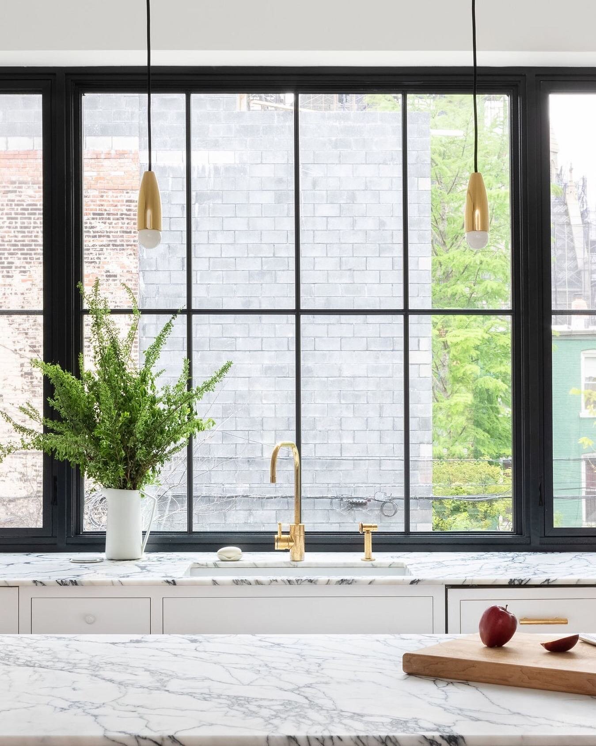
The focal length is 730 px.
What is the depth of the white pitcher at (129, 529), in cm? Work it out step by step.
Opposite edges: (128, 490), (129, 561)
Real size ≈ 26.8 cm
Apparent size = √((129 − 128)² + (561 − 490)²) = 71 px
Distance = focal length × real size / apparent size = 730 × 26.8 / 71 = 275.5 cm
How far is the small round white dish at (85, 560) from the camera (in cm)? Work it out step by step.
Opposite edges: (70, 562), (104, 559)
Real size ≈ 12.8 cm
Apparent size = √((104 − 70)² + (562 − 559)²) = 34 px
Distance = focal length × real size / apparent size = 730 × 12.8 / 34 = 274.8 cm
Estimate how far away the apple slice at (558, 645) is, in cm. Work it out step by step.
Opposite edges: (541, 645), (579, 635)
Real size ≈ 7.9 cm
Apparent size = √((579 − 541)² + (645 − 635)²) = 39 px
Distance = focal length × real size / apparent size = 730 × 7.9 / 39 = 147.9 cm
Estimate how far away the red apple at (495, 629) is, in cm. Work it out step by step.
Opposite edges: (496, 605), (496, 648)
Real size ≈ 8.7 cm
Apparent size = 648 − 605 = 43 px
Distance = focal length × real size / apparent size = 730 × 8.7 / 43 = 147.7 cm
